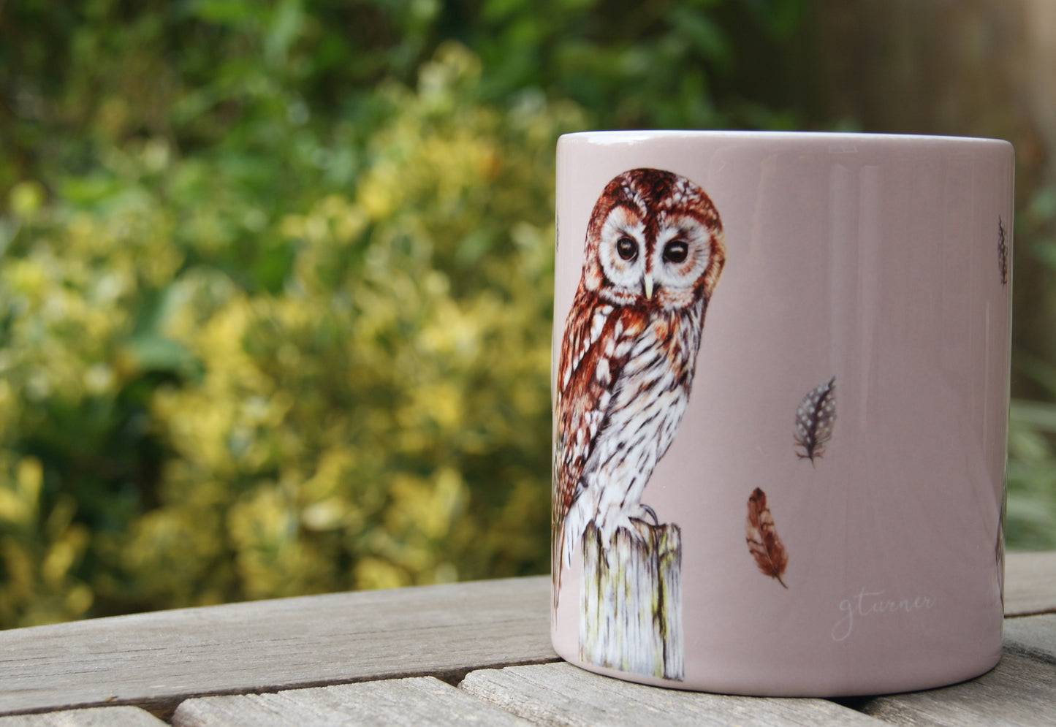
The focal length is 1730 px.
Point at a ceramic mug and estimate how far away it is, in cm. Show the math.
Location: (780, 406)
Edge pixels: (780, 136), (780, 693)
Apparent size = 693 − 136 = 557 px
True size ≈ 9.9 cm
Depth = focal length × true size ÷ apparent size = 1730 × 9.9 ÷ 557 = 30.7 cm
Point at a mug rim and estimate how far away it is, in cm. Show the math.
Location: (770, 135)
Edge pixels: (561, 135), (1011, 145)
Apparent size = √((1011 − 561)² + (145 − 135)²) = 450 px
True size ≈ 7.9 cm
Depth = focal length × true size ÷ apparent size = 1730 × 7.9 ÷ 450 = 30.4 cm
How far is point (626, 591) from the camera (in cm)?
31.6
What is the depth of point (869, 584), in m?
0.30
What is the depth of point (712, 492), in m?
0.31
